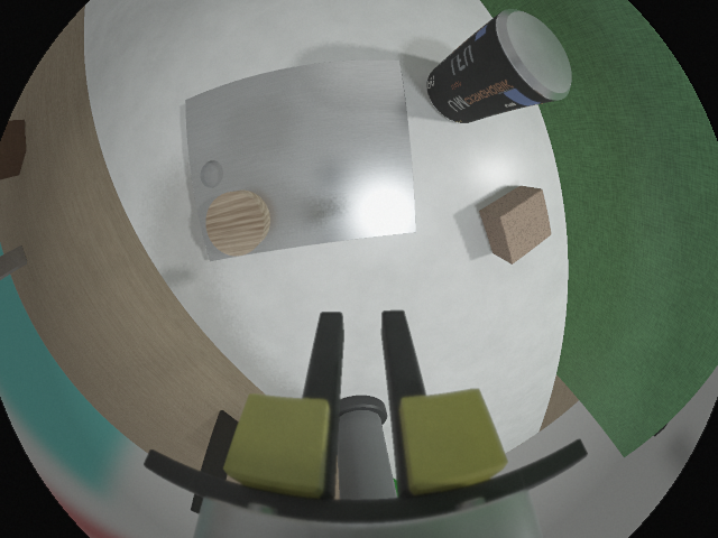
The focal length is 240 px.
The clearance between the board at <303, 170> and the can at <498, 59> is 2.5 cm.
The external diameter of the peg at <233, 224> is 5.5 cm.
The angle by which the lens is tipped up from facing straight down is 23 degrees.
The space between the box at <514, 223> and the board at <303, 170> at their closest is 7.7 cm.
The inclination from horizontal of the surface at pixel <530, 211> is 0 degrees.
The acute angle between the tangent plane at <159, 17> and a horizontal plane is 0 degrees.
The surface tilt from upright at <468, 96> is 0 degrees.
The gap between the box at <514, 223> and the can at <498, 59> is 8.7 cm.
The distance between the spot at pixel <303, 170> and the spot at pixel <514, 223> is 20.2 cm.
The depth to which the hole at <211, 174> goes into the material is 0.8 cm.
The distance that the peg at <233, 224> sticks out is 2.1 cm.
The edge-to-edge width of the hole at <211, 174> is 2.5 cm.
